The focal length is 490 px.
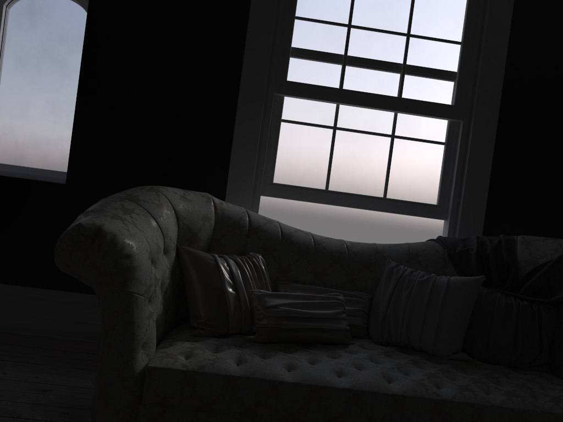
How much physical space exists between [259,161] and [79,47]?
1710mm

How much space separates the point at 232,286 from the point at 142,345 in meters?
0.61

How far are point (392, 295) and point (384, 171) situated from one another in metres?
1.18

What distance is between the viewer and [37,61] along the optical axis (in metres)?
3.74

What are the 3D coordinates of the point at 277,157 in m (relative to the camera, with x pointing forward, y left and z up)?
(3.49, 0.03, 0.45)

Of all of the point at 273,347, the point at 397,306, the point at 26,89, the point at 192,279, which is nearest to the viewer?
the point at 273,347

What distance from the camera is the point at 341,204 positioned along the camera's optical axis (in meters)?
3.50

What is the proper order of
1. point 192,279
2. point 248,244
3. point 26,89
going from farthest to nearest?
point 26,89
point 248,244
point 192,279

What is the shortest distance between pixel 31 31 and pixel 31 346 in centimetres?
235

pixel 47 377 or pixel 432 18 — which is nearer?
pixel 47 377

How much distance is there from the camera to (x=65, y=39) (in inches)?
148

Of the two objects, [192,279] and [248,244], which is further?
[248,244]

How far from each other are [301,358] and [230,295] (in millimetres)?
474

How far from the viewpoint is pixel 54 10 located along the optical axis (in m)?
3.74

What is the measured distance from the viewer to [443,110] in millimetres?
3473

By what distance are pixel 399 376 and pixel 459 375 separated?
329 mm

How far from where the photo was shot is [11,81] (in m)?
3.73

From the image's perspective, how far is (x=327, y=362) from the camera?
2118 millimetres

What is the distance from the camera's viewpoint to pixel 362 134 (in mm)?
3523

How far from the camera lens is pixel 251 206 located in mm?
3424

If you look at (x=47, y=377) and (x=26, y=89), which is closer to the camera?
(x=47, y=377)

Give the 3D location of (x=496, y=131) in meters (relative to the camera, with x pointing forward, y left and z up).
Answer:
(3.47, -1.53, 0.64)

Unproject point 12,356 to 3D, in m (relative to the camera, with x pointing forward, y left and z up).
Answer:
(2.96, 1.63, -0.82)
